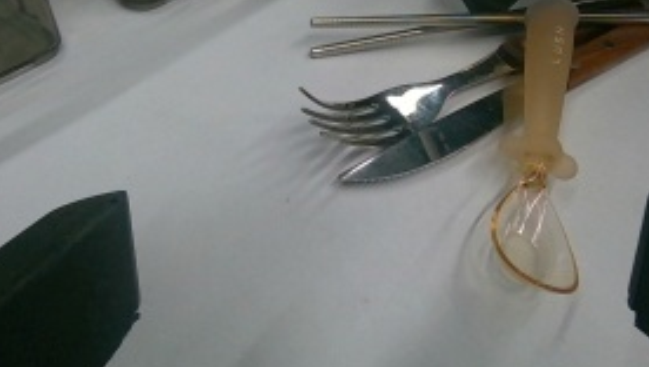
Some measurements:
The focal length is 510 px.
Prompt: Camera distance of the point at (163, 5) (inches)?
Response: 8.3 inches

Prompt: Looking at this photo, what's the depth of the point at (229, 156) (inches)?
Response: 6.7 inches

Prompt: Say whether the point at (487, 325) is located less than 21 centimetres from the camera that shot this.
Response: yes

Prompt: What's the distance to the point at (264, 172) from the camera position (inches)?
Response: 6.5 inches

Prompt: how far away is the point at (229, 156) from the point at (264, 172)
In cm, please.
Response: 1.3 centimetres

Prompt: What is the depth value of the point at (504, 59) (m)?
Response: 0.210 metres

